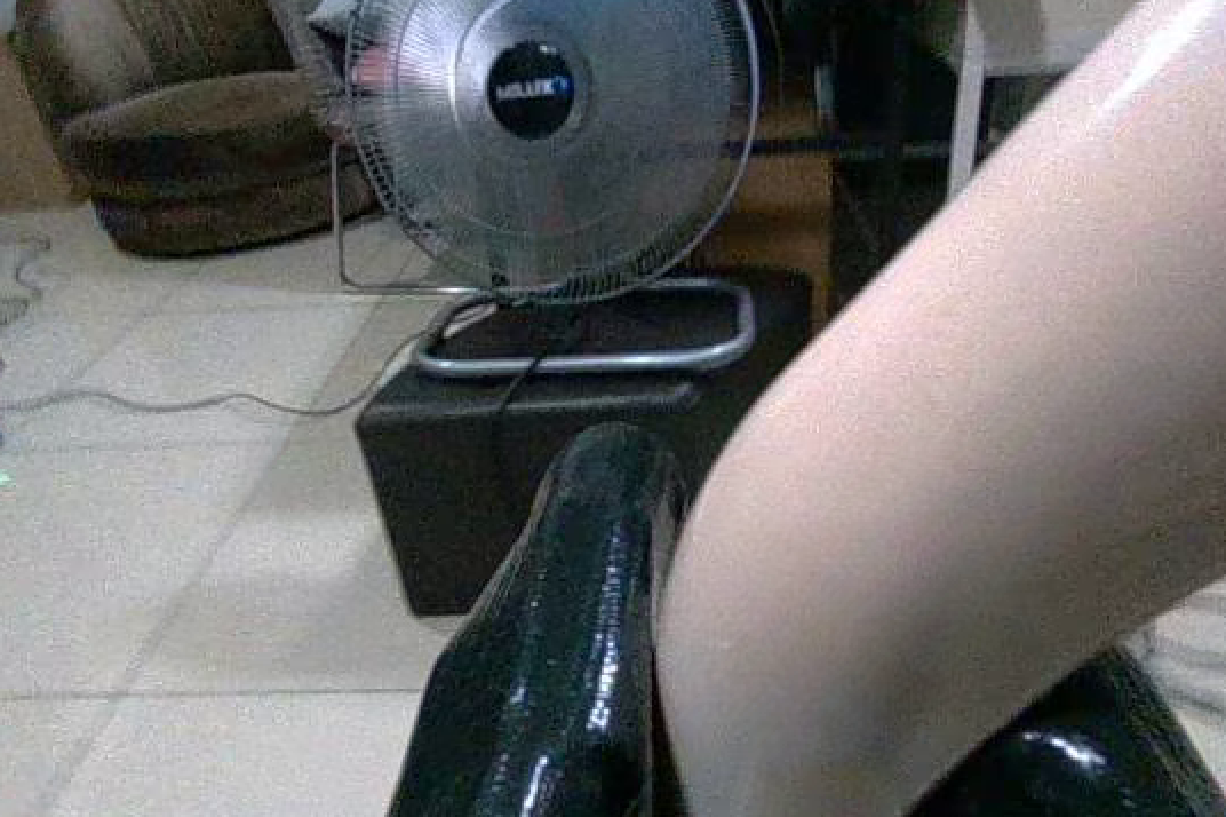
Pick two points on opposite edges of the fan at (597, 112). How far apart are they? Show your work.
Physical size ≈ 43.5 cm
Opposite edges: (353, 112), (755, 112)
Size in the image = 755 - 353 = 402 px
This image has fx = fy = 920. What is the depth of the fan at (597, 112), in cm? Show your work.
Distance from the camera = focal length · physical size / size in the image = 920 · 43.5 / 402 = 99.6 cm
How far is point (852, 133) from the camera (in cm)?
122.8
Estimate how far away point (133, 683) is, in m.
1.083
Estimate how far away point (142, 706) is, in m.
1.055
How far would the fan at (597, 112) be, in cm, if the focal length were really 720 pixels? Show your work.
Distance from the camera = focal length · physical size / size in the image = 720 · 43.5 / 402 = 77.9 cm
